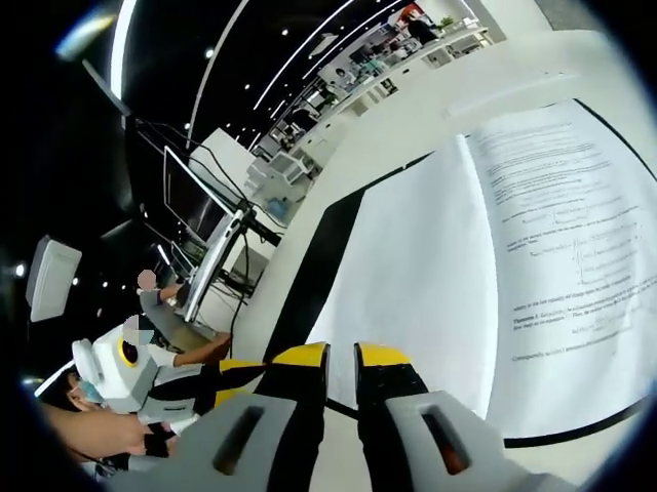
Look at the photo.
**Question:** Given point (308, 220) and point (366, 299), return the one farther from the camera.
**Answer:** point (308, 220)

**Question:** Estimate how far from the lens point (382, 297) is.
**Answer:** ~18.6 cm

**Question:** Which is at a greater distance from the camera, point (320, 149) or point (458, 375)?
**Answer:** point (320, 149)

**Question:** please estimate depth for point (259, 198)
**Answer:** ~401.3 cm

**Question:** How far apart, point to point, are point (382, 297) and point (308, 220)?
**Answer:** ~32.9 cm

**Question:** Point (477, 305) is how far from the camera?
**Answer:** ~11.2 cm

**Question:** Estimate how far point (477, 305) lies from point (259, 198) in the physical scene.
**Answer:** ~436.3 cm

